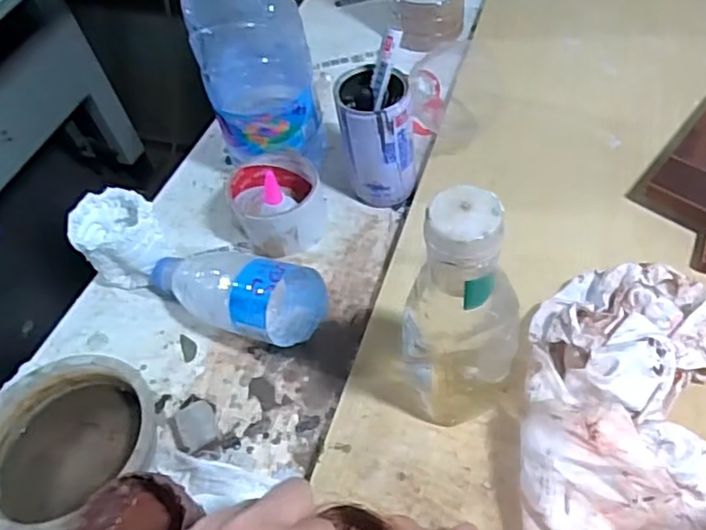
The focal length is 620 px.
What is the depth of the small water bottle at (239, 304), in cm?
49.9
